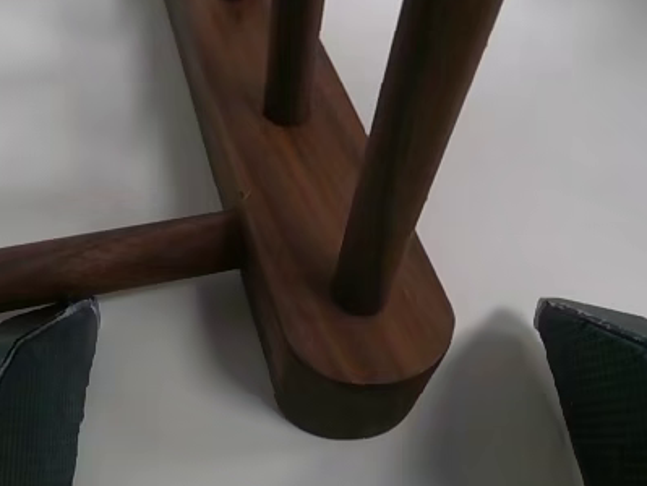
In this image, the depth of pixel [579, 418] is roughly 0.09 meters.
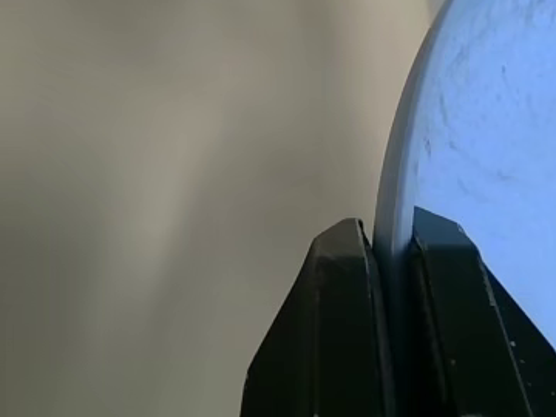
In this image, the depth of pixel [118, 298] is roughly 0.17 meters.
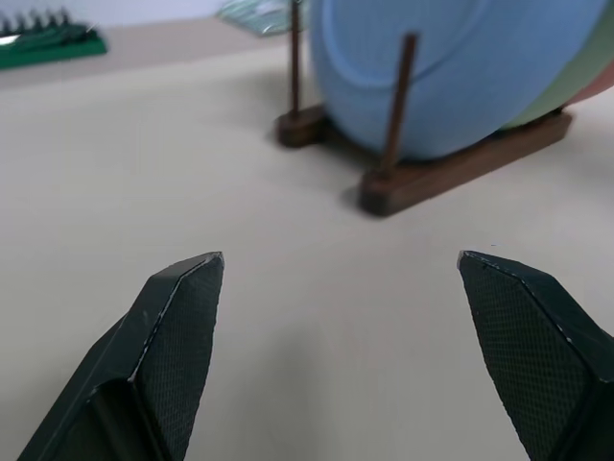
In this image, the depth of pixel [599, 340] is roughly 0.06 meters.
